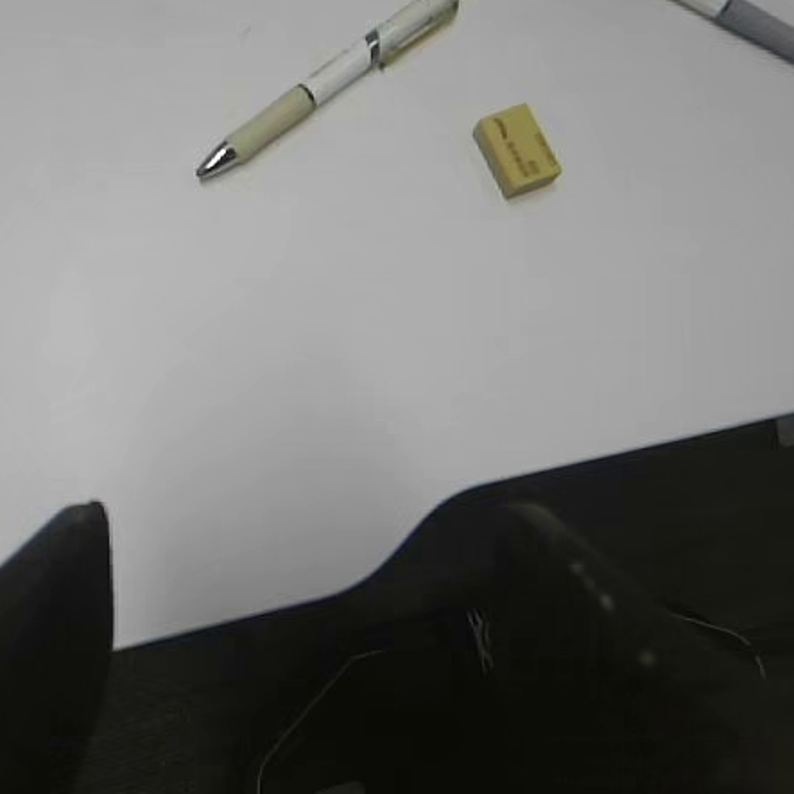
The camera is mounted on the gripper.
Someone sharing the camera's viewpoint is told to glance toward the eraser. With 12 o'clock straight ahead, should they glance nearer 3 o'clock or 9 o'clock?
Options: 9 o'clock | 3 o'clock
3 o'clock
For the eraser to be deleted by the crop, which half of the frame should be trimmed off, left or right?
Options: right | left
right
